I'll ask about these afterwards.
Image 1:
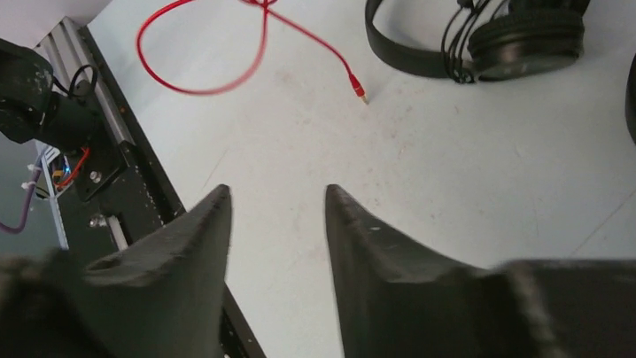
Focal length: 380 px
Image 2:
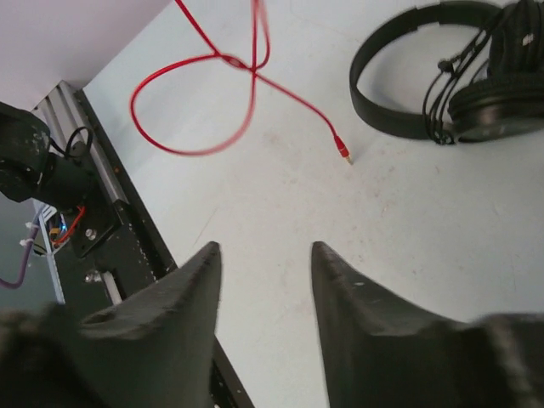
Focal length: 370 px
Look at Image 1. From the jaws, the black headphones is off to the right as seen in the photo.
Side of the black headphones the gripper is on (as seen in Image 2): left
